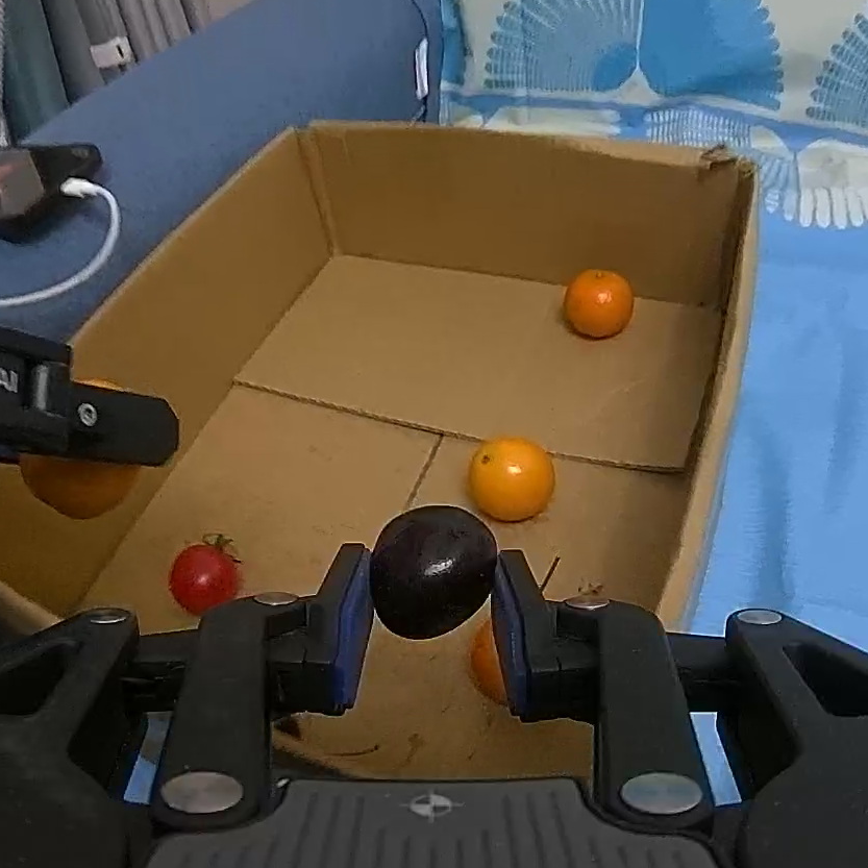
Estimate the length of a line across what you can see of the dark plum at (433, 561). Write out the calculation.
Real size ≈ 2.3 cm
Edges: (433, 505), (433, 638)
Apparent size = 638 − 505 = 133 px
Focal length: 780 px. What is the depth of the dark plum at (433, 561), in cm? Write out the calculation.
Distance = focal length × real size / apparent size = 780 × 2.3 / 133 = 13.5 cm
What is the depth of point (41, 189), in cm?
37.3
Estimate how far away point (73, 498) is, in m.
0.192
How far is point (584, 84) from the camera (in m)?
0.660
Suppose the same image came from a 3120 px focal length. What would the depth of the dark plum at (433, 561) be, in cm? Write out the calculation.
Distance = focal length × real size / apparent size = 3120 × 2.3 / 133 = 54.0 cm
